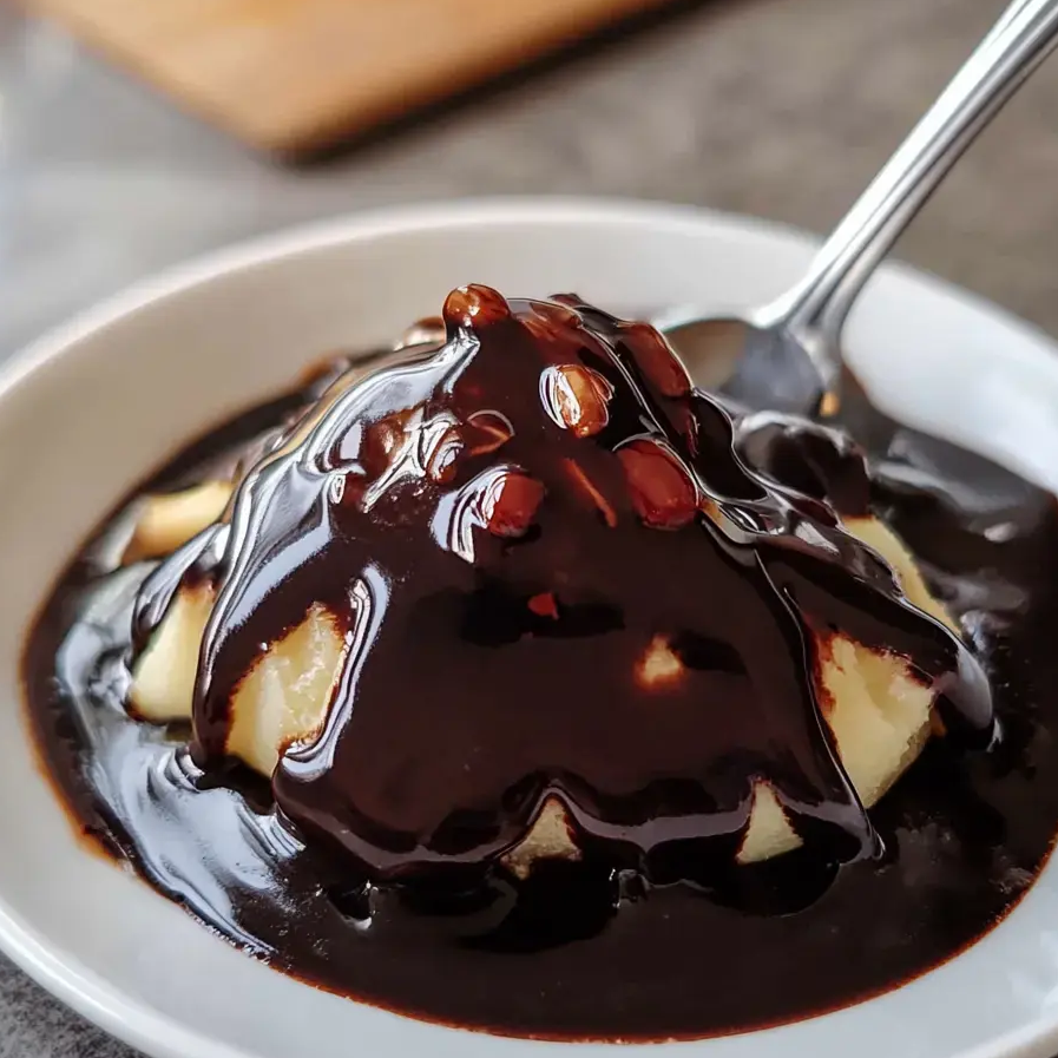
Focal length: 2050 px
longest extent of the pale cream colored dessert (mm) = 107
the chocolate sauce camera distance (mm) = 267
